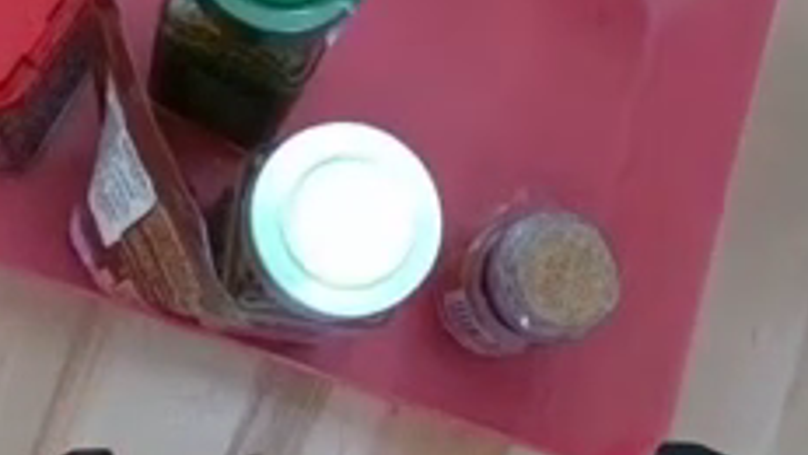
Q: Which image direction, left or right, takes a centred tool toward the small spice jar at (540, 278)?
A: right
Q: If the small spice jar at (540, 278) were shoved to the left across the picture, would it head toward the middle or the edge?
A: the middle
